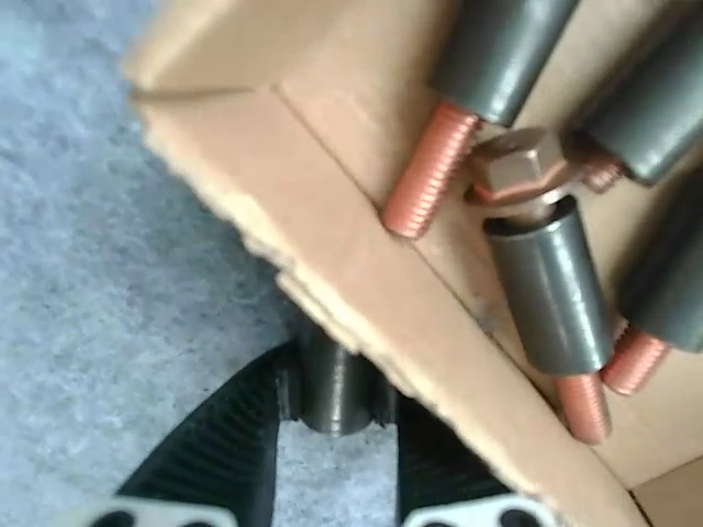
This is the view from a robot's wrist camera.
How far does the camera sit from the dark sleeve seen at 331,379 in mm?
105 millimeters
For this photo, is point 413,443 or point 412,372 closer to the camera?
point 412,372
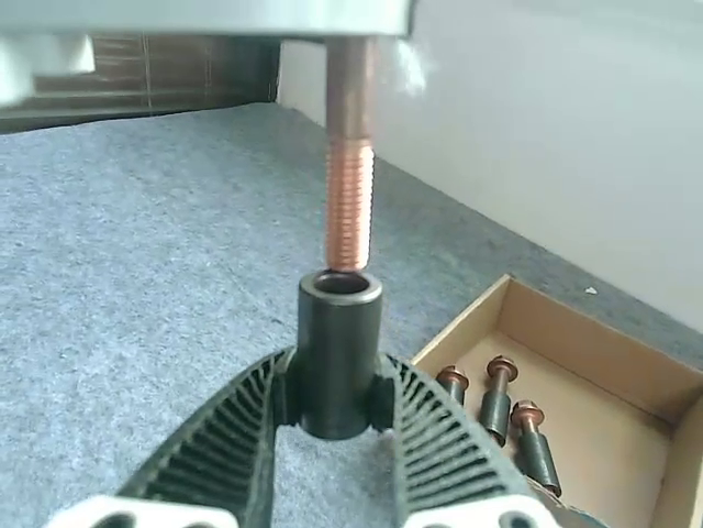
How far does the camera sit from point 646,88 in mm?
407 millimeters
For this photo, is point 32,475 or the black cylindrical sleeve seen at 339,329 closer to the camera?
the black cylindrical sleeve seen at 339,329
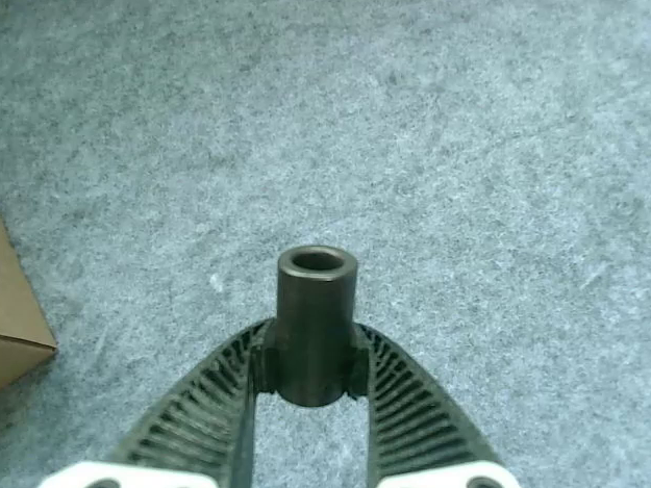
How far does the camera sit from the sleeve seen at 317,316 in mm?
107 millimeters
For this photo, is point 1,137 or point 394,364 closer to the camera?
point 394,364
